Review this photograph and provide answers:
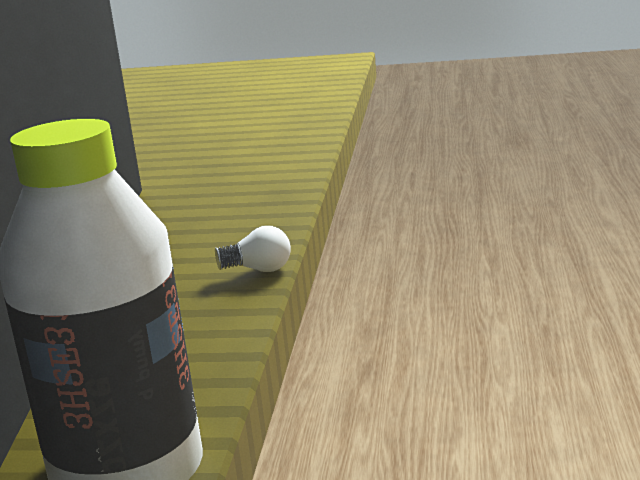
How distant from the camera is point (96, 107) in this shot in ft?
1.710

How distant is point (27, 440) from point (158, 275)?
106mm

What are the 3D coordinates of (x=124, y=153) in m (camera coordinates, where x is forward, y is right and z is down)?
(0.581, -0.122, -0.054)

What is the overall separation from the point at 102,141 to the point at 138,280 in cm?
4.4

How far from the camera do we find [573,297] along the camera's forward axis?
6.982 ft

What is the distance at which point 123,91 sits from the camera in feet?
1.947

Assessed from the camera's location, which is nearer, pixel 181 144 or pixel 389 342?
pixel 181 144

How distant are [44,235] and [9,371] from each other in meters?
0.098

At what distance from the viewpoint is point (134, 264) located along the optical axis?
28.4 cm

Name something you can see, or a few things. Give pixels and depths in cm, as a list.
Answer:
- bottle [96, 314]: 28.2 cm

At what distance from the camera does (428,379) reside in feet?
6.081

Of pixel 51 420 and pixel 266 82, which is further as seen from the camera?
pixel 266 82

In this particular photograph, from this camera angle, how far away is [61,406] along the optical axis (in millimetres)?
294

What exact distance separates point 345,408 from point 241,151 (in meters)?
1.165

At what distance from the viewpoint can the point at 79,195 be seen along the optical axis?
0.280m

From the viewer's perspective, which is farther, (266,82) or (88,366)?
(266,82)

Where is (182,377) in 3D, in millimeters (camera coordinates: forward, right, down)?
(312, -46, 46)

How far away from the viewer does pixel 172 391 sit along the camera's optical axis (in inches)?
12.06
